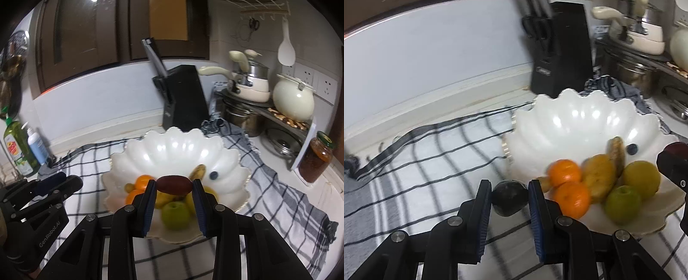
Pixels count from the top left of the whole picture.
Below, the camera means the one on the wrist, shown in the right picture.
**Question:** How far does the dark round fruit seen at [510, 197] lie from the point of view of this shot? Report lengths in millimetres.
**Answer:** 122mm

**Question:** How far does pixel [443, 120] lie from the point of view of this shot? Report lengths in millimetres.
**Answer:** 407mm

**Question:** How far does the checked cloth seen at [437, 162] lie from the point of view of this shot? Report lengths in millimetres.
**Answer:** 317mm

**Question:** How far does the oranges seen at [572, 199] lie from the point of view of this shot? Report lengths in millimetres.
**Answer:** 201mm

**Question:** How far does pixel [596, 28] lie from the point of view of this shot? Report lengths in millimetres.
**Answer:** 445mm

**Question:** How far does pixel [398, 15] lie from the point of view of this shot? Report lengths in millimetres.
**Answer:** 256mm

